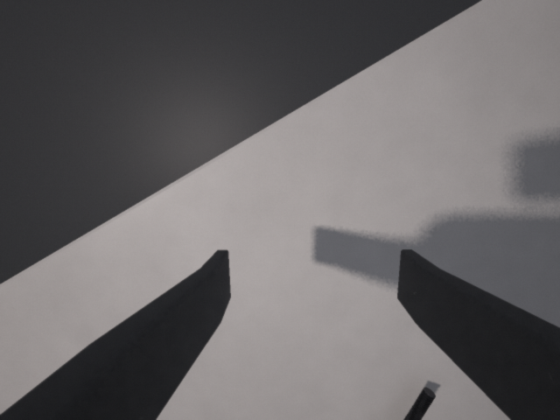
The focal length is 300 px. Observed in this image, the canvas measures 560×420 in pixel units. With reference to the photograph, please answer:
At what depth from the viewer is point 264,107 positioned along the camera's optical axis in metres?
0.912

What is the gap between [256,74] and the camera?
0.895 meters

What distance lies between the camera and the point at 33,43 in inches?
35.29

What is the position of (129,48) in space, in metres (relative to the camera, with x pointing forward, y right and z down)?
(0.891, -0.453, -0.487)

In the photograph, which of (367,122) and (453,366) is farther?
(453,366)

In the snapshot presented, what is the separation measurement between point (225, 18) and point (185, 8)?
4.77 inches

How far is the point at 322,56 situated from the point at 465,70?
0.815 m

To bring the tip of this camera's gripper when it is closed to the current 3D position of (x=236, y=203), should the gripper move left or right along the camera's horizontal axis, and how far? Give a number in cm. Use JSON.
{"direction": "left", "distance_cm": 4.0}

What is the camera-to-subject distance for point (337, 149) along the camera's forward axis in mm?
170

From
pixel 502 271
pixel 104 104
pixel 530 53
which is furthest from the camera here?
pixel 104 104

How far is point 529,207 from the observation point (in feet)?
0.568

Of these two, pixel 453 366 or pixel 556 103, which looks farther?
pixel 453 366

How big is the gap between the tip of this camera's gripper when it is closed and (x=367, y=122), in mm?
96

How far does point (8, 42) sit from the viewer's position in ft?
2.947

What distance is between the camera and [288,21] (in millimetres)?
864

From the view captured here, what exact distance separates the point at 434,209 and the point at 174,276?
0.165 meters

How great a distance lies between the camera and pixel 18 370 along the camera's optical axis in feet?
0.674

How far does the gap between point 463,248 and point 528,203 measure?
44mm

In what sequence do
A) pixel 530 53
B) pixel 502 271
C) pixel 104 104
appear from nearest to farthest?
pixel 530 53, pixel 502 271, pixel 104 104

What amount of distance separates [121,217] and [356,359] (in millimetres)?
177

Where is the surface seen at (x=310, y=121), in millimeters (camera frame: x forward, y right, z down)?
(167, 17, -50)

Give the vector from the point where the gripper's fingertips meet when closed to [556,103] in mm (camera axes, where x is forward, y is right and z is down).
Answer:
(42, 138, -85)

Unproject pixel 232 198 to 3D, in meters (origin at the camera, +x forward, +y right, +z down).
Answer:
(0.177, -0.029, -0.007)

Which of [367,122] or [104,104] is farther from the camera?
[104,104]

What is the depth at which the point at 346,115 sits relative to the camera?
0.166 metres

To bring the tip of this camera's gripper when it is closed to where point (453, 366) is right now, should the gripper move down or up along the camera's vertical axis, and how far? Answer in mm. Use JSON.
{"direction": "down", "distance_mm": 77}

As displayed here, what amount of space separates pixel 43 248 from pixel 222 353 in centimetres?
114.0
